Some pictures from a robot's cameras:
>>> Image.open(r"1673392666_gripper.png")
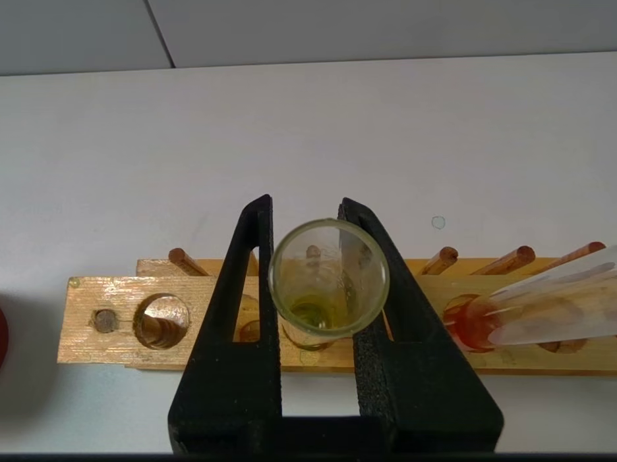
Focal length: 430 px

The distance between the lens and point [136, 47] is 301 mm.
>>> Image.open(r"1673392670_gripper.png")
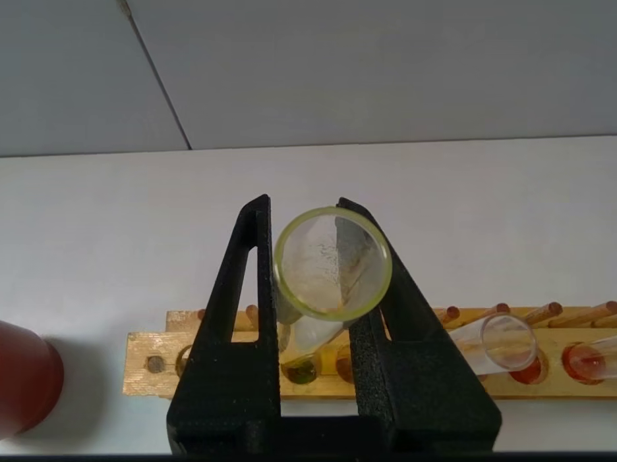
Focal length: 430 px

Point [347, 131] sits 386 mm from the camera.
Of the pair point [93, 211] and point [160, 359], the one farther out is point [93, 211].
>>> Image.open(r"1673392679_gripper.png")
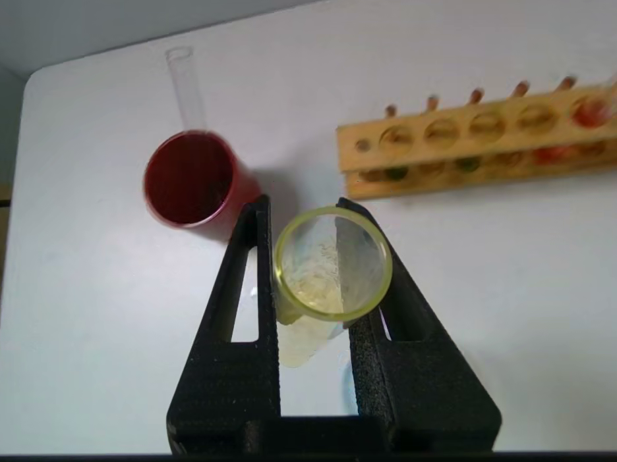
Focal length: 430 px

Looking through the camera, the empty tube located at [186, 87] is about 294 mm away.
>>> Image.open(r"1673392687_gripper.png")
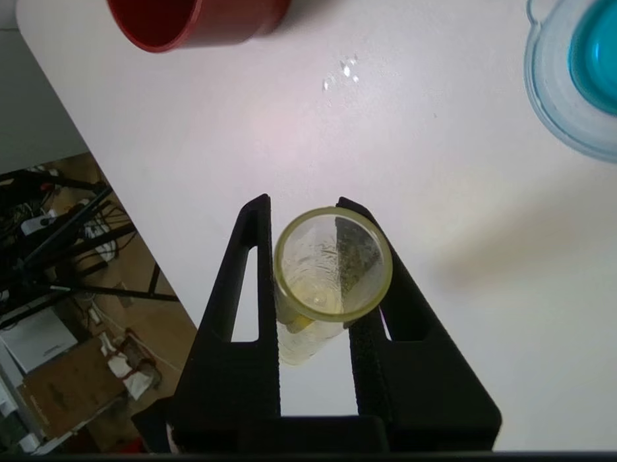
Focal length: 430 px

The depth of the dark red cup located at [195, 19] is 208 mm.
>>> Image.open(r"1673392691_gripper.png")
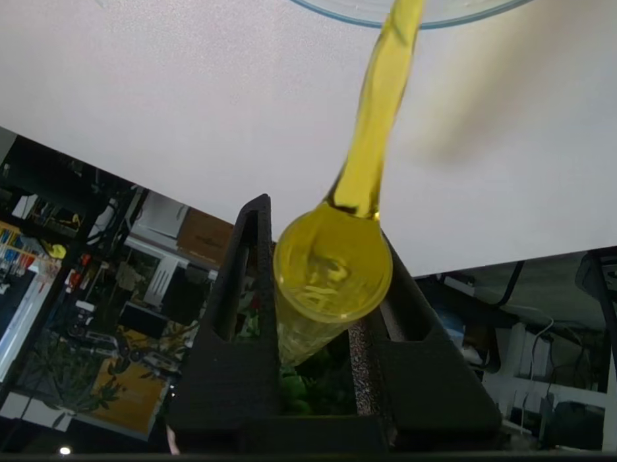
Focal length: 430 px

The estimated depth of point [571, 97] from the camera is 159 mm.
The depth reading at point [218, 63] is 205 mm.
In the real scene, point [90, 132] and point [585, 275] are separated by 398 mm, point to point.
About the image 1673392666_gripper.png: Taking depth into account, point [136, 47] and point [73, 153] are 91 mm apart.
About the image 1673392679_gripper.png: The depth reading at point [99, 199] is 452 mm.
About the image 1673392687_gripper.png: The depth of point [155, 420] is 2026 mm.
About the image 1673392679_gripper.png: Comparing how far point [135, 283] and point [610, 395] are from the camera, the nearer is point [610, 395].
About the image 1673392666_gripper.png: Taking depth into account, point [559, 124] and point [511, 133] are 32 mm apart.
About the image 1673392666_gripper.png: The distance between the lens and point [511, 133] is 298 mm.
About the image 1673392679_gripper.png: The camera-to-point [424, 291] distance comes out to 368 mm.
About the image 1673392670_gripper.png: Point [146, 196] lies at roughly 385 mm from the camera.
